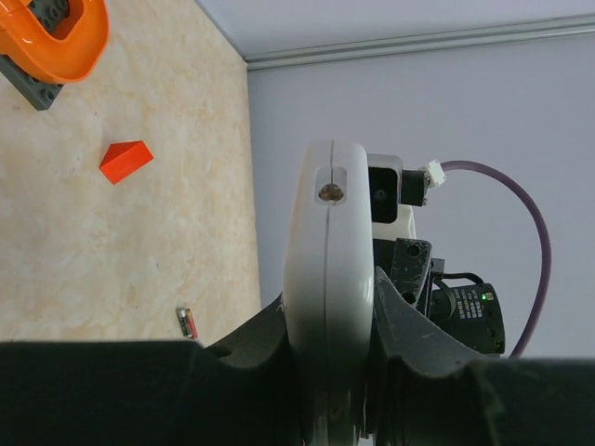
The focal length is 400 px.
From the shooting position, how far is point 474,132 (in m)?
0.82

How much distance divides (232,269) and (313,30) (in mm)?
500

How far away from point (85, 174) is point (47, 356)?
0.40 metres

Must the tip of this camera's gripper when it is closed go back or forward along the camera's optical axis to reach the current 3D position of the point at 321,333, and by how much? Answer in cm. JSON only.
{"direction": "back", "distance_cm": 7.2}

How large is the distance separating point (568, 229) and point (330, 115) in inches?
22.08

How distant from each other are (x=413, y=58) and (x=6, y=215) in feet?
2.62

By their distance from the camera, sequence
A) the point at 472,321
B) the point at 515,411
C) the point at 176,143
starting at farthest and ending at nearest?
the point at 176,143, the point at 472,321, the point at 515,411

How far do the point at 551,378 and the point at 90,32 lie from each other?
1.426ft

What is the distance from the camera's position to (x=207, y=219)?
639mm

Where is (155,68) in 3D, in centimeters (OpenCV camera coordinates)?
(-17.6, -19.4, 52.2)

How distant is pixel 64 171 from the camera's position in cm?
36.7

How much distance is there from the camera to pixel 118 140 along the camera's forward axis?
0.44m

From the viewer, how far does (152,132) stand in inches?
19.88

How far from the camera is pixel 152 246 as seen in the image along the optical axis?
0.49 m

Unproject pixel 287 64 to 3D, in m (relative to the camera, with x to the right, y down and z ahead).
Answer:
(-0.019, -0.354, 0.901)

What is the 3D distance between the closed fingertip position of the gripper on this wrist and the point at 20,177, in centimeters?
29.0

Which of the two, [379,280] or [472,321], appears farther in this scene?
[472,321]

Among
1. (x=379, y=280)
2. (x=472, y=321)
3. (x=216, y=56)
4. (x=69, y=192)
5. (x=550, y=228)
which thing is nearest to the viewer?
(x=379, y=280)

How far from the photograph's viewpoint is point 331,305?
74mm

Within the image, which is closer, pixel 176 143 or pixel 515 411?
pixel 515 411

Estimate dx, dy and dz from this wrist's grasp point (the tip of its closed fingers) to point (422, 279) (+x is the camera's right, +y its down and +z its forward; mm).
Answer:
(55, 13, 75)

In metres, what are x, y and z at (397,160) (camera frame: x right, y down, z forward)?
(0.068, -0.042, 0.266)

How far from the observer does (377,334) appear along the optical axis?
0.295ft

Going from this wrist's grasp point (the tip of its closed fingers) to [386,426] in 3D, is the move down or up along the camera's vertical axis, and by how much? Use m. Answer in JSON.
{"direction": "down", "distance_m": 0.025}

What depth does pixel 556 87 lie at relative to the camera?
78.8 centimetres

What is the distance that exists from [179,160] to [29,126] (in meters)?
0.23

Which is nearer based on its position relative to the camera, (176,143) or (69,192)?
(69,192)
